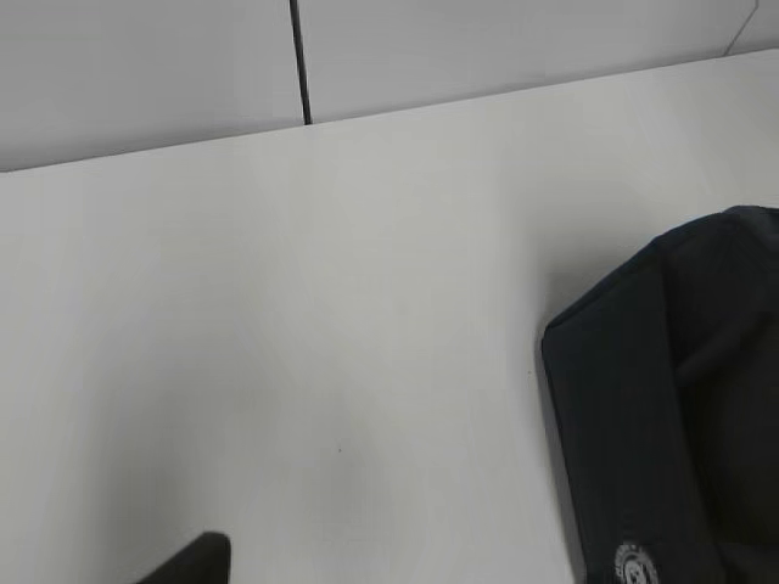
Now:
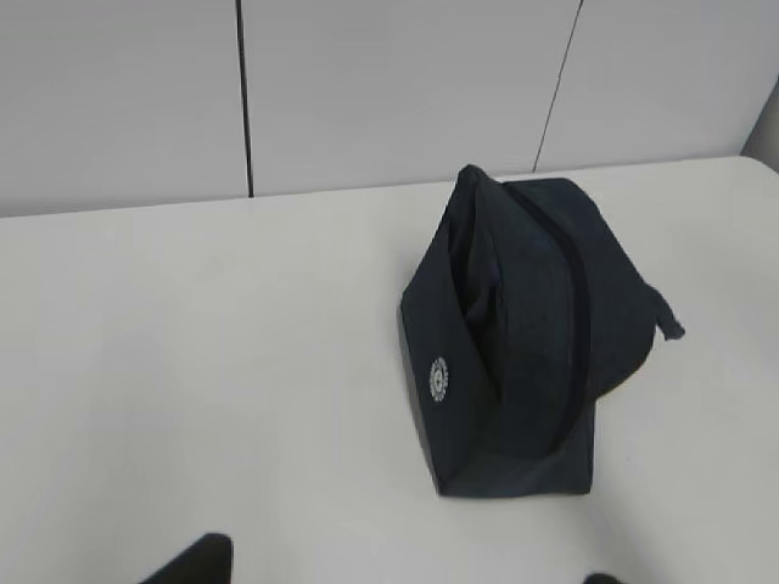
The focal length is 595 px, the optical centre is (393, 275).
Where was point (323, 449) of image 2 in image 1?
out of view
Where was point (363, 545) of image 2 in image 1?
out of view
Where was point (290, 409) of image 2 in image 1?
out of view
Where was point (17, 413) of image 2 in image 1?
out of view
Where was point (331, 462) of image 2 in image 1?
out of view
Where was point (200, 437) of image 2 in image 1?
out of view
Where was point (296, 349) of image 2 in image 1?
out of view
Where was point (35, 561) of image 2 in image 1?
out of view
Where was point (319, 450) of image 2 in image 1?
out of view
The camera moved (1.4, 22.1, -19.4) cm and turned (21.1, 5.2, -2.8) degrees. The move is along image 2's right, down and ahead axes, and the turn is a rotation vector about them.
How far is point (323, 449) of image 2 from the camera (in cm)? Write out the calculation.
Same point in image 1: out of view, so can't triangulate
Depth ≈ 36.9 cm
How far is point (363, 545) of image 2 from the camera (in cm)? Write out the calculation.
Same point in image 1: out of view, so can't triangulate
Depth ≈ 33.1 cm
